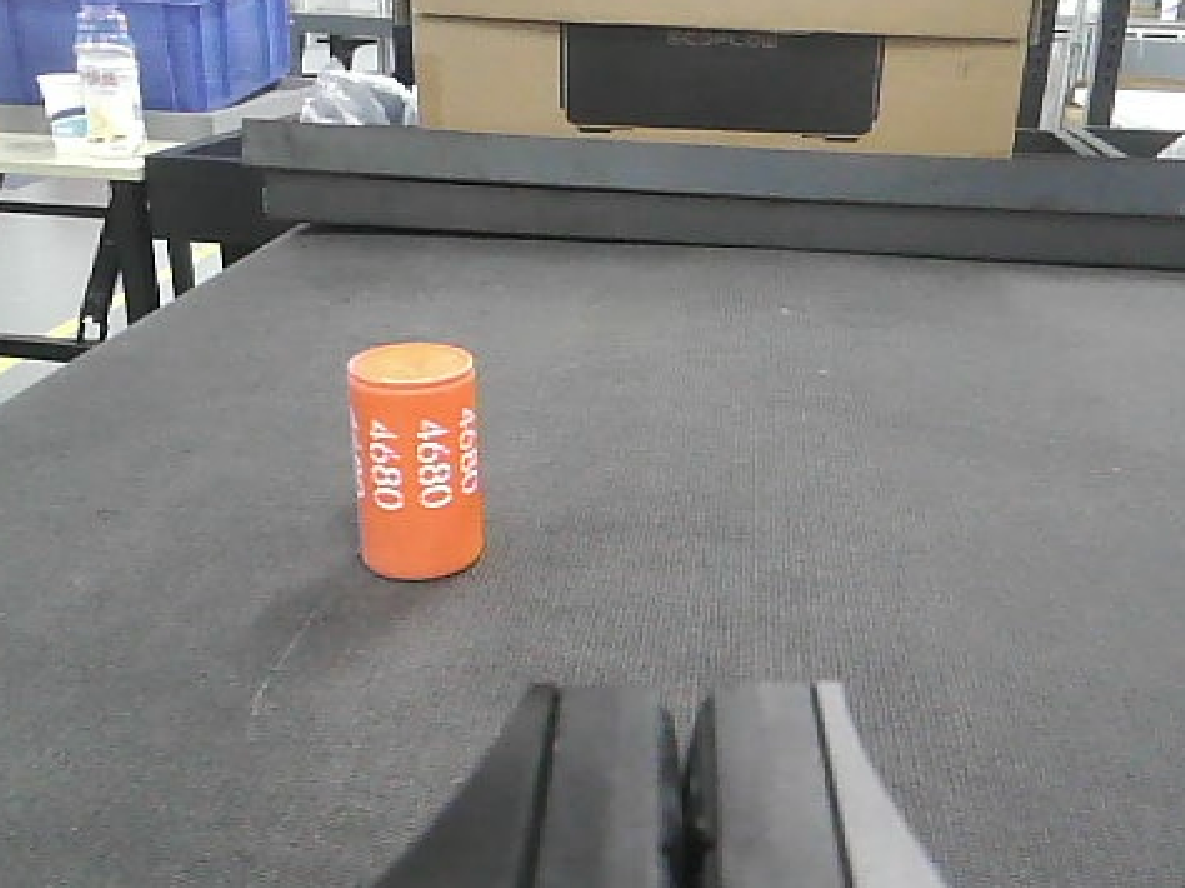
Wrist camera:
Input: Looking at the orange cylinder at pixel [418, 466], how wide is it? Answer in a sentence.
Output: A grasp on the orange cylinder at pixel [418, 466] requires a jaw opening of about 46 mm.
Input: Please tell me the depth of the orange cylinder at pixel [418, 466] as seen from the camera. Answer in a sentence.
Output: The camera's distance to the orange cylinder at pixel [418, 466] comes out to 447 mm.
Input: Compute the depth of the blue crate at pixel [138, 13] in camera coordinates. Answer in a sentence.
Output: The blue crate at pixel [138, 13] has a depth from the camera of 1492 mm.
